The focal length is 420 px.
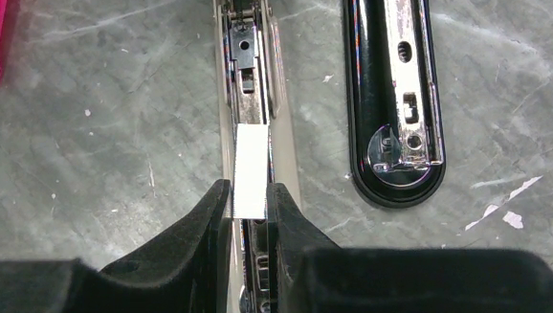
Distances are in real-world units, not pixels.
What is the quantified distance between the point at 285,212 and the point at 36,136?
0.159 meters

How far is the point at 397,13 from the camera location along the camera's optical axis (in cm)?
17.1

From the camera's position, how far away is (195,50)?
0.672 feet

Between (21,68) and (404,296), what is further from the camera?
(21,68)

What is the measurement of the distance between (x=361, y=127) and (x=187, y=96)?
0.280 feet

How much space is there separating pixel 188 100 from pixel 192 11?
4.5cm

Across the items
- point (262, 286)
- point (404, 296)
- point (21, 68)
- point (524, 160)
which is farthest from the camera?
point (21, 68)

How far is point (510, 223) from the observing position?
188 millimetres

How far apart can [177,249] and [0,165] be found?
171 mm

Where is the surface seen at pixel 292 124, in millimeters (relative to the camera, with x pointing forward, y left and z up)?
(198, -7, 15)

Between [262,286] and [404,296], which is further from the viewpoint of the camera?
[262,286]

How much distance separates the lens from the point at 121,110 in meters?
0.205

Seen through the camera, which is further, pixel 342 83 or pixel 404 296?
pixel 342 83

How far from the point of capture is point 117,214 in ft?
0.660

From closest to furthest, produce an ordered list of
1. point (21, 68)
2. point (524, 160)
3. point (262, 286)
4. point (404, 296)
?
point (404, 296) < point (262, 286) < point (524, 160) < point (21, 68)

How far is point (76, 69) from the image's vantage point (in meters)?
0.209

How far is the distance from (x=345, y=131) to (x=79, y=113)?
0.133 m

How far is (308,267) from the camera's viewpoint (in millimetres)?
35

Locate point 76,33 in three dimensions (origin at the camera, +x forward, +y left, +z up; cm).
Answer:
(21.0, 10.4, 6.4)

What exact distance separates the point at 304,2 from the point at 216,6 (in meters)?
0.047

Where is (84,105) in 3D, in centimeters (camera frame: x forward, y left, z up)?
(20.7, 9.7, 2.6)

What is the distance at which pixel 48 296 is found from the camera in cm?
3.2

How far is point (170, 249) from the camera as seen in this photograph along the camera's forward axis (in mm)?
87
